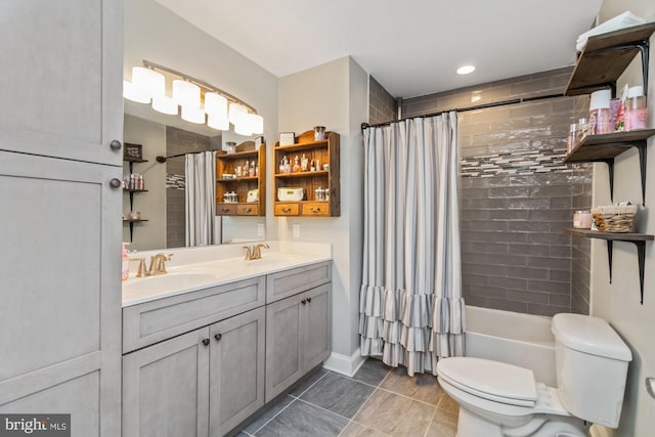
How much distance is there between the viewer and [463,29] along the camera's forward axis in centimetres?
205

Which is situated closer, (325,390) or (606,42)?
(606,42)

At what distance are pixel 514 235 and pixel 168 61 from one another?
3171 mm

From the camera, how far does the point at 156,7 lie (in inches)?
70.9

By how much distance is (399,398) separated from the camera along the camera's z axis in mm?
2080

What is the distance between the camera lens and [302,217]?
2.62 metres

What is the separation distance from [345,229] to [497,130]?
6.03ft

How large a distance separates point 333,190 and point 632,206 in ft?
5.50

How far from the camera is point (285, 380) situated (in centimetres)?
197

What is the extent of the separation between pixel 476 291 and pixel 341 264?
1.51 metres

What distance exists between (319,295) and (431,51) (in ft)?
7.05

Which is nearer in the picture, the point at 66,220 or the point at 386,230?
the point at 66,220

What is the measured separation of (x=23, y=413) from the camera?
0.90 metres

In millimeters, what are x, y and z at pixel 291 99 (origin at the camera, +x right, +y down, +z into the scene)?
(-335, -1094, 2693)

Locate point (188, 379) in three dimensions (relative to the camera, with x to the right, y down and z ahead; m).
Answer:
(-0.67, 0.77, 1.40)

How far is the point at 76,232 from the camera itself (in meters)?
1.02

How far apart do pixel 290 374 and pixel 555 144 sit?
9.61 ft

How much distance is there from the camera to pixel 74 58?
101cm

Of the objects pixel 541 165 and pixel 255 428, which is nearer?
pixel 255 428

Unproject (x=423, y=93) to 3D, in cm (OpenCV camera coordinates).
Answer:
(104, -136, 318)

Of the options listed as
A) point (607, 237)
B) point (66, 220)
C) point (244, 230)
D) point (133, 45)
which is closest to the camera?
point (66, 220)

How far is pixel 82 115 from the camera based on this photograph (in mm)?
1038

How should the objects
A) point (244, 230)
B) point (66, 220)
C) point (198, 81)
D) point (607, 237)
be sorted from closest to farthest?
point (66, 220) → point (607, 237) → point (198, 81) → point (244, 230)
